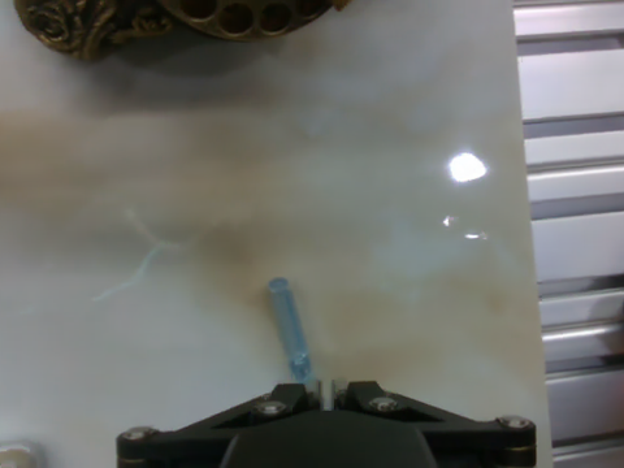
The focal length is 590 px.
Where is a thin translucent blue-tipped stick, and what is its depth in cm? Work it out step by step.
Position in the image: (291, 336)
Edge pixels: (276, 278), (305, 382)
Size in pixels = √((305 − 276)² + (382 − 278)²) = 108 px
True size ≈ 5.1 cm
Depth = focal length × true size ÷ size in pixels = 590 × 5.1 ÷ 108 = 27.9 cm
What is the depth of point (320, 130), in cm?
27.4
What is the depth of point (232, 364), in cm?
27.5
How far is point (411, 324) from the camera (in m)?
0.285
